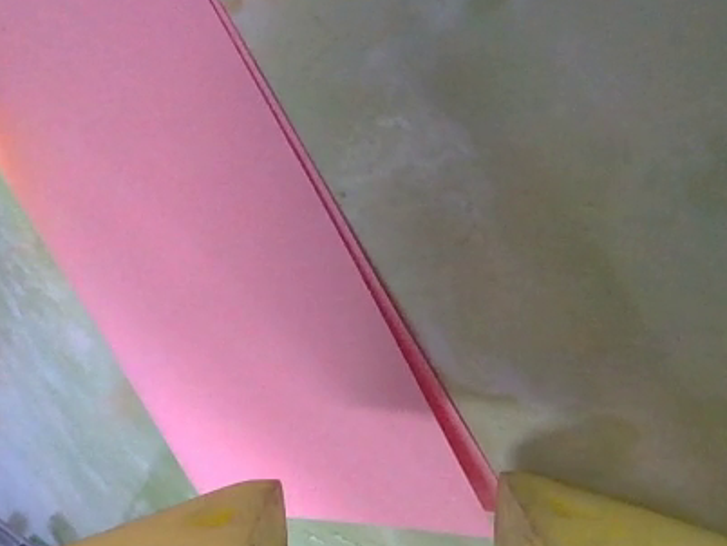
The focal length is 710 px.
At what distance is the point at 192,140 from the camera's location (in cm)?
10.2

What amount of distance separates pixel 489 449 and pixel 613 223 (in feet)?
0.138

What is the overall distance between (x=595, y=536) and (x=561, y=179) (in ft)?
0.121

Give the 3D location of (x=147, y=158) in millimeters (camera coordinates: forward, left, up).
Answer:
(114, 35, 19)

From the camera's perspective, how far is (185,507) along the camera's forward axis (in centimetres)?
8.4

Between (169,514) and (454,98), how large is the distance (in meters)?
0.056

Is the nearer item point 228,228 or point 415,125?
point 415,125

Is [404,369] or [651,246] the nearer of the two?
[651,246]

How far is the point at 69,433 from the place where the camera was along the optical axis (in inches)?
9.73

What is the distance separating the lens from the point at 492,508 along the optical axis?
0.334 feet

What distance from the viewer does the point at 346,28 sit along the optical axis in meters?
0.073

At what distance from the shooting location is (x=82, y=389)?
20.9 cm

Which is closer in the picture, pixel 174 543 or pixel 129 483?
pixel 174 543

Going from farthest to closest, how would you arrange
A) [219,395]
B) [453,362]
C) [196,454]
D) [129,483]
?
[129,483]
[196,454]
[219,395]
[453,362]

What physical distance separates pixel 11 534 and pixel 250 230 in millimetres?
525

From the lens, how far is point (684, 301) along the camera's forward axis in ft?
0.210

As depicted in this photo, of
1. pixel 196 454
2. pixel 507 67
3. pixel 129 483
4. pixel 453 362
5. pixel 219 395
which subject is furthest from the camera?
pixel 129 483

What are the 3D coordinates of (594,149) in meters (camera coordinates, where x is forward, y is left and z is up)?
(0.062, -0.021, 0.011)

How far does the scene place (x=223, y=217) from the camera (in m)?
0.108

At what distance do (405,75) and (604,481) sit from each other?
0.053 m

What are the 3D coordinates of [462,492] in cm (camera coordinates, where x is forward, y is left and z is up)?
(10.5, -1.4, -3.2)

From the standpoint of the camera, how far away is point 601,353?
0.074 m

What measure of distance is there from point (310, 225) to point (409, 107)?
2.7 centimetres
